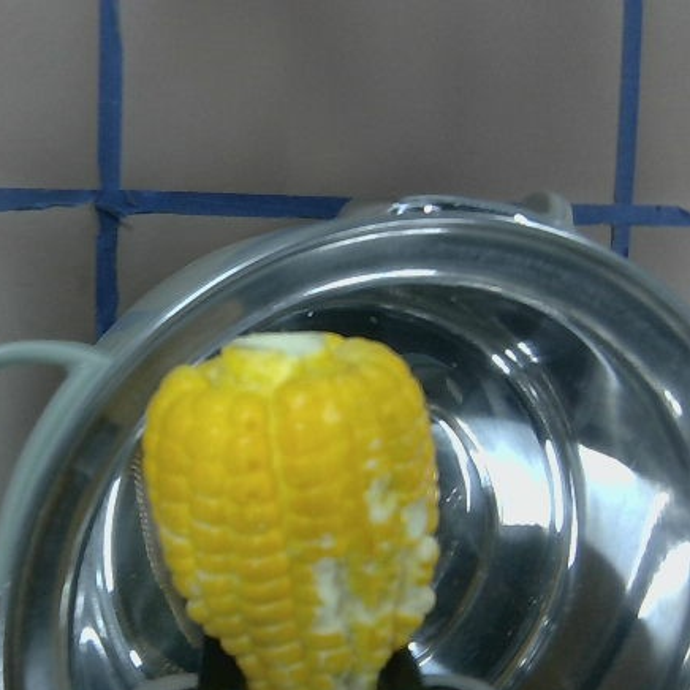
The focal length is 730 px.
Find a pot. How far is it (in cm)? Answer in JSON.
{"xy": [595, 621], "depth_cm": 28.0}
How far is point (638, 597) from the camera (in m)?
0.26
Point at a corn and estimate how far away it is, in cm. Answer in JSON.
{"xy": [290, 459], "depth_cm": 10.7}
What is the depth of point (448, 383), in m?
0.30
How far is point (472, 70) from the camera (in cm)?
33.2
